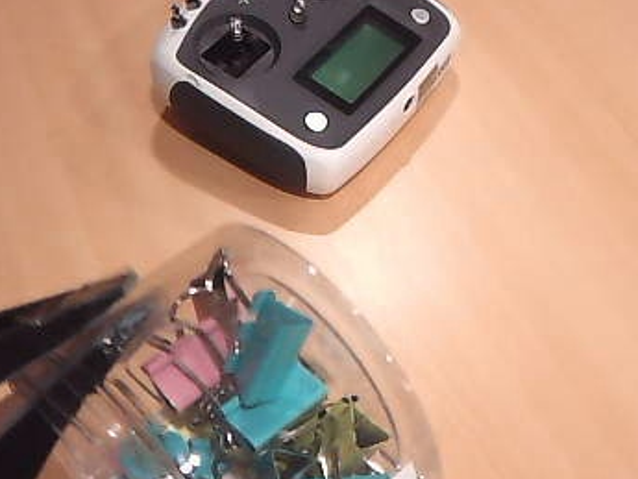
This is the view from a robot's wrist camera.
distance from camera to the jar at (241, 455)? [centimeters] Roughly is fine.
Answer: 20 centimeters
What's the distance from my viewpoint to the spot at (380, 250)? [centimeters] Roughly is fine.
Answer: 51 centimeters
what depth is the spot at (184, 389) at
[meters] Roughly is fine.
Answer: 0.20 meters
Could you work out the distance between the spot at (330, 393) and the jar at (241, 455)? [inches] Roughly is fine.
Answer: 1 inch
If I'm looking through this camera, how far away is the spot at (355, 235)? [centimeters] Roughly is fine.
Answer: 52 centimeters
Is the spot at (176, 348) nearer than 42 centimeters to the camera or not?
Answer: yes
